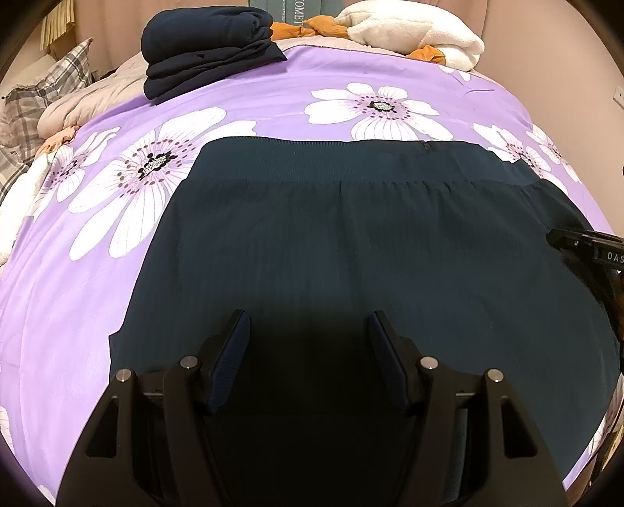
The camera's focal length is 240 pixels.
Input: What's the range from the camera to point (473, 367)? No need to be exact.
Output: ~0.10 metres
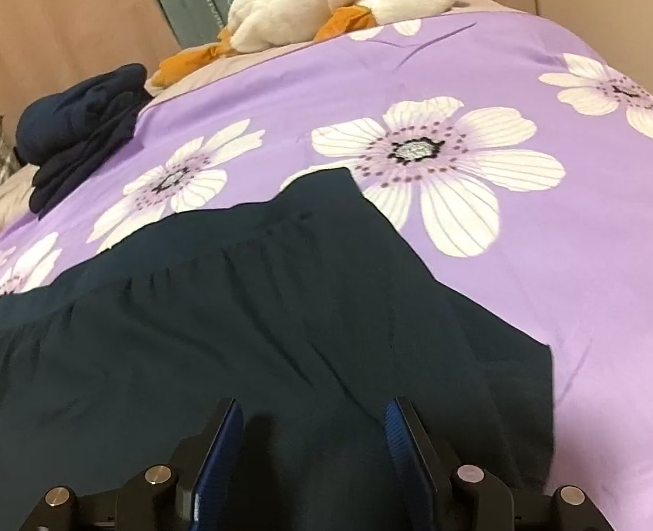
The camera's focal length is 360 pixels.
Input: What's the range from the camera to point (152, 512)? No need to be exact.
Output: ~0.05 metres
